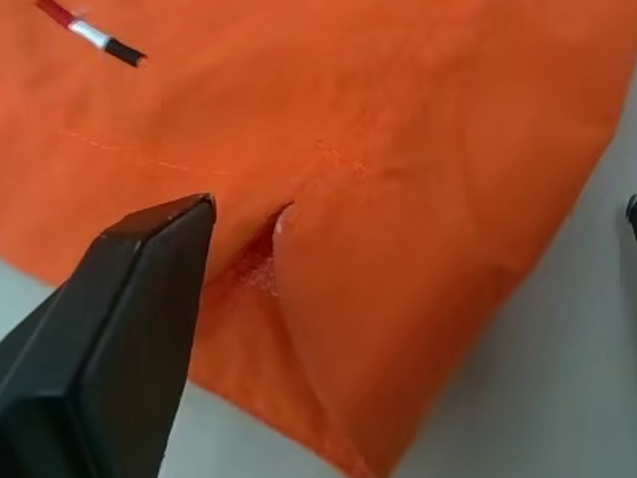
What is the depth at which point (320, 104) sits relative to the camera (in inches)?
4.01

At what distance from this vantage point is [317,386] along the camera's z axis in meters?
0.093

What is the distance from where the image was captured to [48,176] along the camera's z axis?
120mm

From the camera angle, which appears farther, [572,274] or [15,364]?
[572,274]

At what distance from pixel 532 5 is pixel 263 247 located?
5.7 cm

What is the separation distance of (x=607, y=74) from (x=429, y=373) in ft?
0.177

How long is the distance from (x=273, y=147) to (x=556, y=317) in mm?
55

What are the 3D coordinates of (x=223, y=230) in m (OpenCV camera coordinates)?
(-0.015, -0.002, 0.106)

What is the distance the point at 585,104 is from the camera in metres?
0.093

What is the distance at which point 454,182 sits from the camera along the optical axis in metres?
0.093

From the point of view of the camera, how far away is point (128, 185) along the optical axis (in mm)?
116

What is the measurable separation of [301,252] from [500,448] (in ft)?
0.154

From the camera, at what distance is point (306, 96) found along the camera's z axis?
0.103 metres

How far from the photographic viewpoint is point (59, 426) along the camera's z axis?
0.064m

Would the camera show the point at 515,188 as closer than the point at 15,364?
No

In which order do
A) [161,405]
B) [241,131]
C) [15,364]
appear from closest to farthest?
1. [15,364]
2. [161,405]
3. [241,131]

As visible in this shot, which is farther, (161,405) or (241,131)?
(241,131)

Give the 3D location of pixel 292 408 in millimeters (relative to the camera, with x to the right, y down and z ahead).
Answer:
(-4, 26, 100)

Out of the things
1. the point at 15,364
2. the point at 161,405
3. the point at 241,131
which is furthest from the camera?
the point at 241,131

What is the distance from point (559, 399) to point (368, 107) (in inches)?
2.28

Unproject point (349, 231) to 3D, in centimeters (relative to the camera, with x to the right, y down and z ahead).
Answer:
(0.5, -0.1, 9.4)

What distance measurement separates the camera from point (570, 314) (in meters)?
0.103
